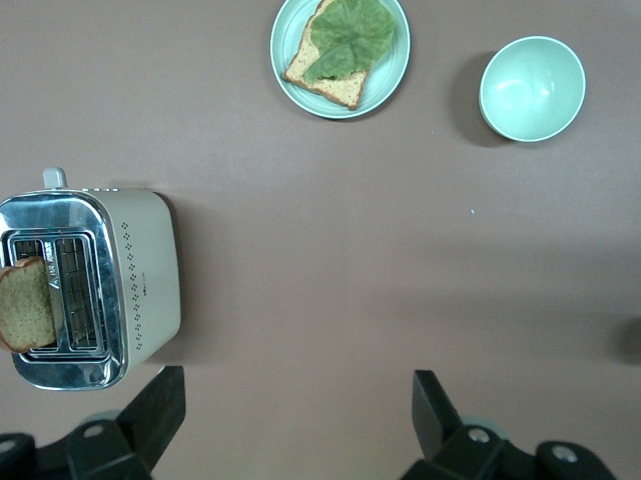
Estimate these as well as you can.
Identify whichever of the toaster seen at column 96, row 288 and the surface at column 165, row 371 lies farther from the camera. the toaster seen at column 96, row 288
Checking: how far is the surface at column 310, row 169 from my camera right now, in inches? 23.7 inches
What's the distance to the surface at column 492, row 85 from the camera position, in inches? 21.7 inches
